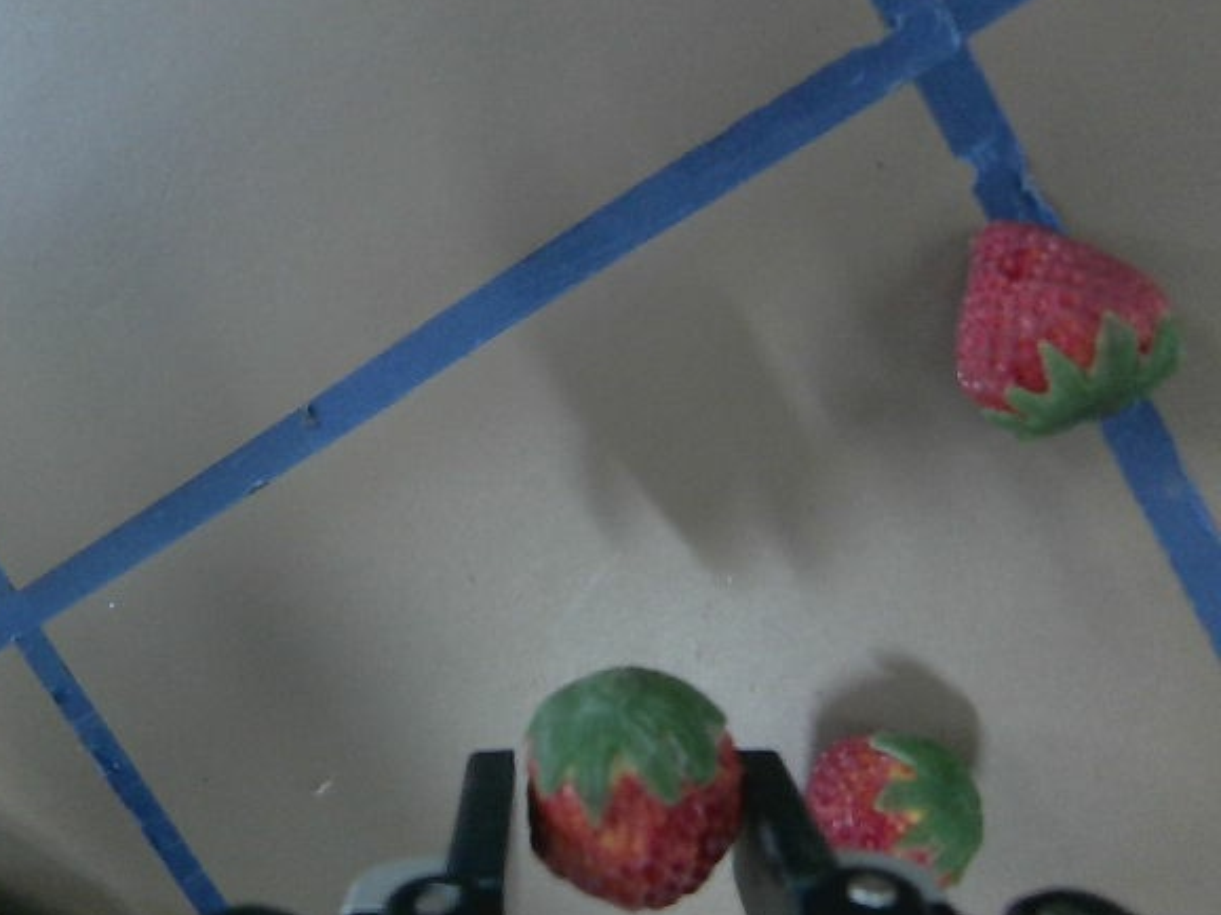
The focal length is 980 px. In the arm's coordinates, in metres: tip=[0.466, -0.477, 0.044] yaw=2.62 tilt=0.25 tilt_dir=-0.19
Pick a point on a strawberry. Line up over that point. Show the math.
Strawberry: pixel (631, 793)
Going straight down, the gripper lands at: (623, 811)
Offset right in the image ≈ 0.006 m
Offset up in the image ≈ 0.016 m
Image right, in the arm's axes = (cos(yaw), sin(yaw)) = (cos(2.62), sin(2.62)) = (-0.867, 0.498)
Image up, in the arm's axes = (-sin(yaw), cos(yaw)) = (-0.498, -0.867)
Move = offset right × image right + offset up × image up = 0.006 × (-0.867, 0.498) + 0.016 × (-0.498, -0.867) = (-0.013, -0.011) m
Target = tip + move = (0.466, -0.477) + (-0.013, -0.011) = (0.453, -0.488) m
Distance to move = √((-0.013)² + (-0.011)²) = 0.017 m
Lined up already (within 0.02 m)? 0.017 < 0.02, so yes
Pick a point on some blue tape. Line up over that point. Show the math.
Blue tape: pixel (568, 268)
Going straight down, the gripper lands at: (623, 811)
Offset right in the image ≈ -0.017 m
Offset up in the image ≈ 0.087 m
Image right, in the arm's axes = (cos(yaw), sin(yaw)) = (cos(2.62), sin(2.62)) = (-0.867, 0.498)
Image up, in the arm's axes = (-sin(yaw), cos(yaw)) = (-0.498, -0.867)
Move = offset right × image right + offset up × image up = -0.017 × (-0.867, 0.498) + 0.087 × (-0.498, -0.867) = (-0.029, -0.084) m
Target = tip + move = (0.466, -0.477) + (-0.029, -0.084) = (0.437, -0.561) m
Distance to move = √((-0.029)² + (-0.084)²) = 0.089 m
Lined up already (within 0.02 m)? 0.089 ≥ 0.02, so no
